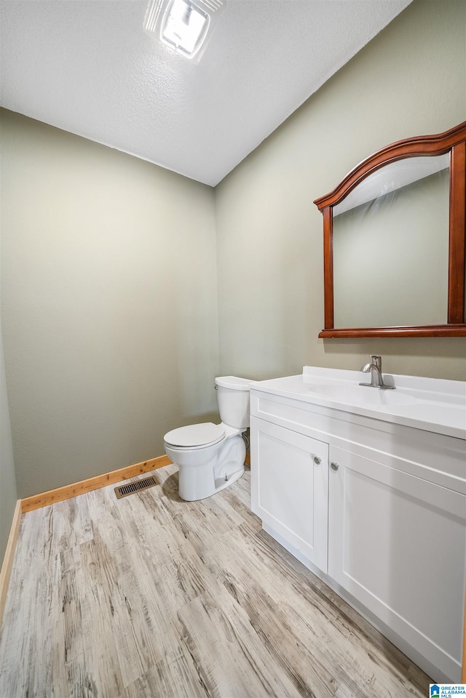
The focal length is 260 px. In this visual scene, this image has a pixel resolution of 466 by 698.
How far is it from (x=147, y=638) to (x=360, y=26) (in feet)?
9.23

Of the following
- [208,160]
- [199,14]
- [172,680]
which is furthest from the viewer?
[208,160]

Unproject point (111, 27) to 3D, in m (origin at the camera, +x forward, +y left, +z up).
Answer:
(1.21, 0.57, 1.51)

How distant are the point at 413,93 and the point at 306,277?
91 centimetres

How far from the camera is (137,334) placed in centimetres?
212

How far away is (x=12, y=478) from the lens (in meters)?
1.60

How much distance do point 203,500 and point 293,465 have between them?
0.91 metres

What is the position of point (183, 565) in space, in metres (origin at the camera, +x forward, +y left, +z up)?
(1.29, 0.25, -1.08)

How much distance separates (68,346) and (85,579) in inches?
53.6

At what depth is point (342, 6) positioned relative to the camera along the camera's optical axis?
3.80 feet

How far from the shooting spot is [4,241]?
1.61m

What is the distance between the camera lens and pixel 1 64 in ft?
4.38

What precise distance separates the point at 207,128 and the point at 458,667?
2.78 metres

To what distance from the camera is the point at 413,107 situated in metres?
1.15

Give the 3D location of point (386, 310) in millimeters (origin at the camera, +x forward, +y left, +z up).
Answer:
(1283, -765, 191)

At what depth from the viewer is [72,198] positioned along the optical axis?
5.96 ft

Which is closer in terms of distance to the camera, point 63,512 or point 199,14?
point 199,14

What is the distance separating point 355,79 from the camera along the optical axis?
4.40 ft

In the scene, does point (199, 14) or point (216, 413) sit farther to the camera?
point (216, 413)

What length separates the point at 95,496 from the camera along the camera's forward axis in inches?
73.7

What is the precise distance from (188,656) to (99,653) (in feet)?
1.07

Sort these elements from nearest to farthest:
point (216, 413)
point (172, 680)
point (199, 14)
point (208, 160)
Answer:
point (172, 680) < point (199, 14) < point (208, 160) < point (216, 413)

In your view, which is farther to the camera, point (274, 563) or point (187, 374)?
point (187, 374)
